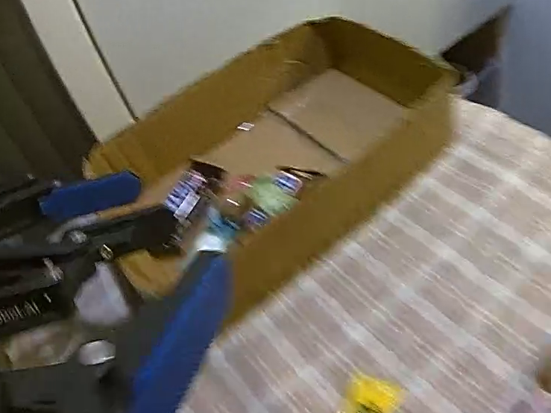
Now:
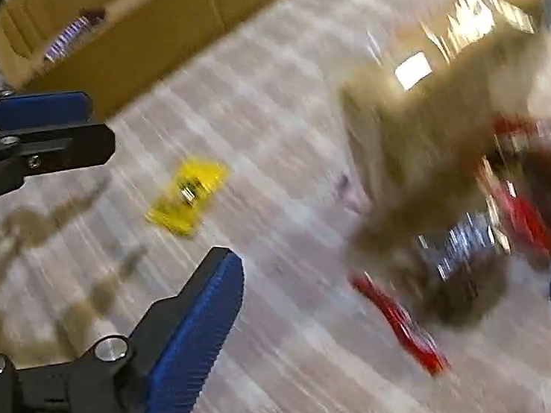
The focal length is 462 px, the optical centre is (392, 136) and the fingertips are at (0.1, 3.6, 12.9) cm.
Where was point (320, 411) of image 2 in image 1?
out of view
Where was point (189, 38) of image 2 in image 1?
[329, 222]
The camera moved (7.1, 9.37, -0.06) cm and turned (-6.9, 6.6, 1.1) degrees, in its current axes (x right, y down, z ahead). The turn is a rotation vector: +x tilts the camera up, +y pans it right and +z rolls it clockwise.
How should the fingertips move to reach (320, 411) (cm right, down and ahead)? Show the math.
Match in image 1: out of view, so can't triangulate
Depth ≈ 16.2 cm
Right of the camera ≈ -2.9 cm
Down from the camera ≈ 11.2 cm
From the fingertips = (right, down, depth) - fingertips = (-2.9, 11.2, 16.2) - (0.1, 3.6, 12.9) = (-3.0, 7.6, 3.3) cm
Between the fingers? no
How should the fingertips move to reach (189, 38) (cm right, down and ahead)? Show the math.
Match in image 1: (329, 222)
Lens distortion: too large to triangulate
Depth ≈ 29.8 cm
Right of the camera ≈ -14.3 cm
Down from the camera ≈ -6.9 cm
From the fingertips = (right, down, depth) - fingertips = (-14.3, -6.9, 29.8) - (0.1, 3.6, 12.9) = (-14.4, -10.5, 16.9) cm
Between the fingers? no
